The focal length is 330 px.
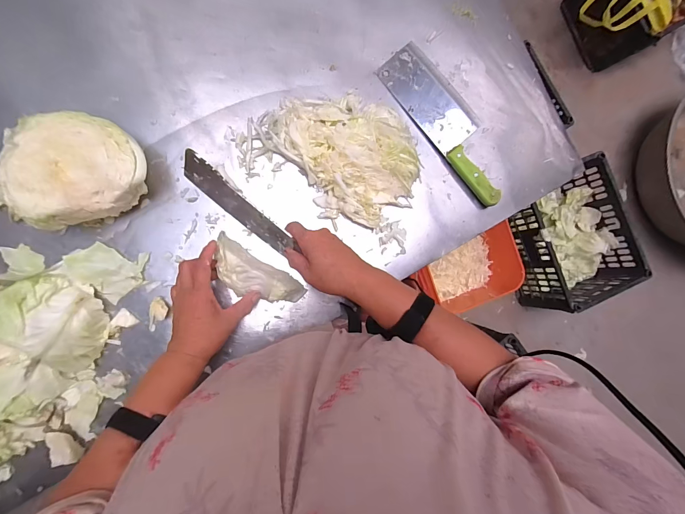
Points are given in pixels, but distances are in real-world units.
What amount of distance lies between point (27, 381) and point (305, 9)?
64.4cm

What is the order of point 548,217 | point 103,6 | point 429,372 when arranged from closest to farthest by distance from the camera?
point 429,372
point 103,6
point 548,217

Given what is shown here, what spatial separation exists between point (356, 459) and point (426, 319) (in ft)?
0.661

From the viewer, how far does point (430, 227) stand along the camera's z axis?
0.545m

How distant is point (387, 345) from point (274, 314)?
0.824 feet

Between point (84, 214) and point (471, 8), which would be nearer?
point (84, 214)

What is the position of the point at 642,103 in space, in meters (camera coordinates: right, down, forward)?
(1.285, -0.656, 1.433)

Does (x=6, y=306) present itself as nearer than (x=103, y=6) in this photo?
Yes

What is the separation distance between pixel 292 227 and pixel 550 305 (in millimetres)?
1178

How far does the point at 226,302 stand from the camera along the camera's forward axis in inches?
19.65

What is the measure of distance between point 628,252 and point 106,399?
1540 millimetres

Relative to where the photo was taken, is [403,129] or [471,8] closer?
[403,129]

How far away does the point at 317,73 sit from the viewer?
526 mm

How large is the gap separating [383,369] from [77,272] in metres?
0.452

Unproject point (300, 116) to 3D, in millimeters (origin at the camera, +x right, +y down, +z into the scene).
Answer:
(-63, -208, 495)

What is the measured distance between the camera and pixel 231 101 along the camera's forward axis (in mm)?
508

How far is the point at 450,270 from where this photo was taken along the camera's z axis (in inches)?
44.72

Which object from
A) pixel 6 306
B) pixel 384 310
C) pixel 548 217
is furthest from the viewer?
pixel 548 217

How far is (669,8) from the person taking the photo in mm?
1266

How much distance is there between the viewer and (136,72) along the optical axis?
494mm

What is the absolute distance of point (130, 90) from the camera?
49.4cm

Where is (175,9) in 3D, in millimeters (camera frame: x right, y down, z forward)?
(-246, -365, 494)

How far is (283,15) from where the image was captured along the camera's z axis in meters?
0.517
